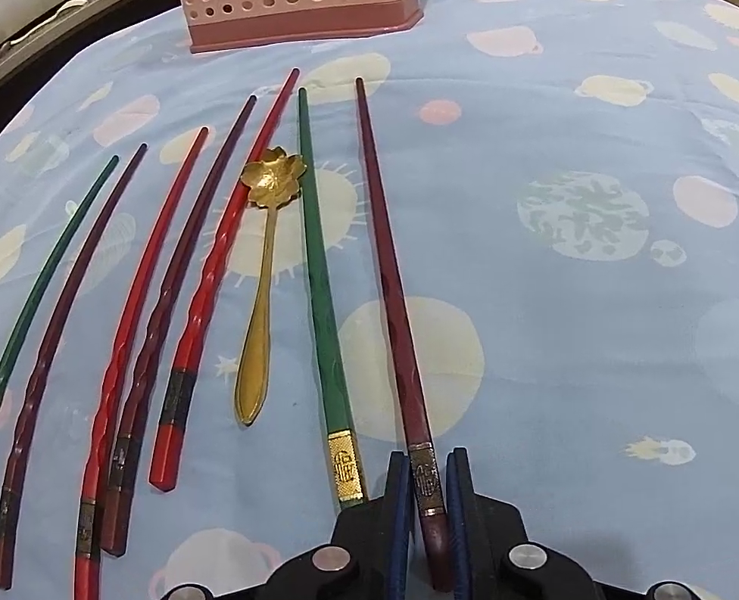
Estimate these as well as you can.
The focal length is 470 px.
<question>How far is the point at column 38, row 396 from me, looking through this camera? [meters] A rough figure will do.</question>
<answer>0.16 m</answer>
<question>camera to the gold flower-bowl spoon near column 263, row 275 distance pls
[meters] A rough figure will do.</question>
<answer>0.17 m</answer>
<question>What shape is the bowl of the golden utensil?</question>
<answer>It is shaped like a flower with petals.</answer>
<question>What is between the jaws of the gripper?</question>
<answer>A dark red chopstick</answer>
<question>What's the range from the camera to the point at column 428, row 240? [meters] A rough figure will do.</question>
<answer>0.17 m</answer>
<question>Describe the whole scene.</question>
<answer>Several chopsticks and a gold utensil are laid out on a light blue cloth printed with planets and other space designs. Part of a pink object with holes shows at the top, and black gripper jaws reach in from the bottom.</answer>
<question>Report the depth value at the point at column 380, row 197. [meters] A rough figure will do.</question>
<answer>0.19 m</answer>
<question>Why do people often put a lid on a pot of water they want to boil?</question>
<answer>The lid traps heat, so the water boils faster.</answer>
